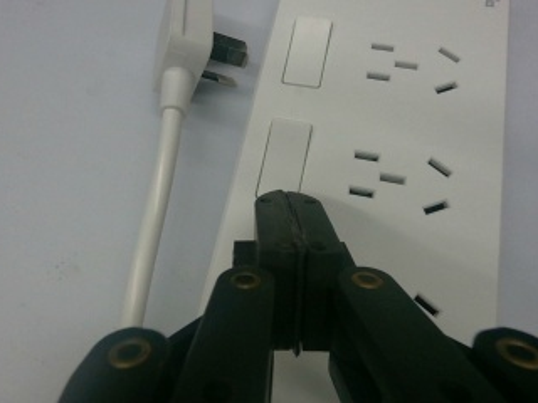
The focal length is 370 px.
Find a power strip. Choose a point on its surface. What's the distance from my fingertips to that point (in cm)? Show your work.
Where the fingertips would meet: at (280, 229), depth ≈ 11.2 cm
Power strip: at (374, 136), depth ≈ 12.3 cm
Ahead = object depth - fingertip depth = 12.3 - 11.2 = 1.1 cm
Right of the fingertips ≈ 3.3 cm
Down from the fingertips ≈ -3.0 cm
Straight-line distance = √(ahead² + right² + down²) = √(1.1² + 3.3² + (-3.0)²) = 4.6 cm
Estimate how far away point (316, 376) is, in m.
0.083
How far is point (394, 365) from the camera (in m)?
0.052
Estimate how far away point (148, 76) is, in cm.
16.8
